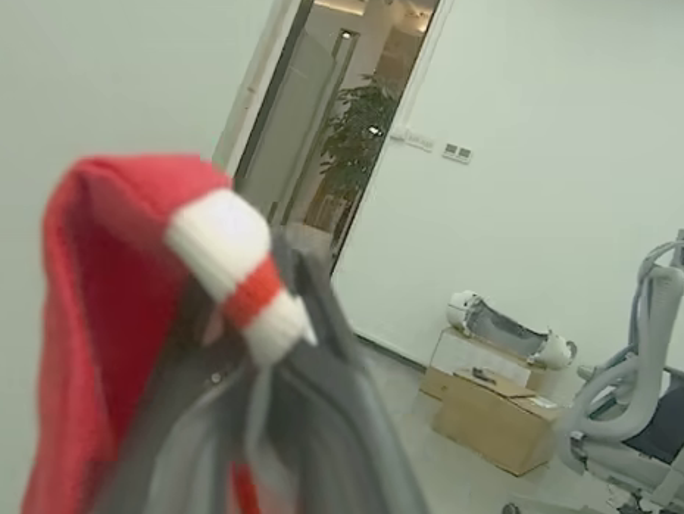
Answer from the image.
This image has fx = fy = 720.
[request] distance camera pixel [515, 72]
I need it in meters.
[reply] 3.967 m
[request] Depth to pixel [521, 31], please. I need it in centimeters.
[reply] 396.6 cm
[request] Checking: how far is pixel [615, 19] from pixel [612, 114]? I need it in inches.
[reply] 19.3 in
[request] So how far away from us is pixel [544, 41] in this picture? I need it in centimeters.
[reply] 392.6 cm
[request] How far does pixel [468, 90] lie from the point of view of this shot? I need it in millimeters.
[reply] 4029 mm
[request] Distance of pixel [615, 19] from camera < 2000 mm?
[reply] no
